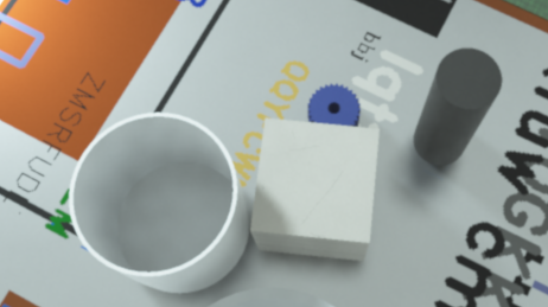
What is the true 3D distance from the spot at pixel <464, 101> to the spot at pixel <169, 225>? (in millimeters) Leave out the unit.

160

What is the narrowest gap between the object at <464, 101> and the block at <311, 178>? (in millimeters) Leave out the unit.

23

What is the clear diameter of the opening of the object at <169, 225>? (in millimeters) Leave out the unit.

66

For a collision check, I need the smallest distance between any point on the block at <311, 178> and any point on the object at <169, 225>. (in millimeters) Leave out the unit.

5

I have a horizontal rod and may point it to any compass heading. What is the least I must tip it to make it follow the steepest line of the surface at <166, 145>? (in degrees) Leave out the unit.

89

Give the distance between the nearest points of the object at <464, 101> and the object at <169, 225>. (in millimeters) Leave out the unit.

89

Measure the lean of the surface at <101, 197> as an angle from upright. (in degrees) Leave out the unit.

1

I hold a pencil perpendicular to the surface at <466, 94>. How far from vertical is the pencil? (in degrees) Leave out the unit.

0

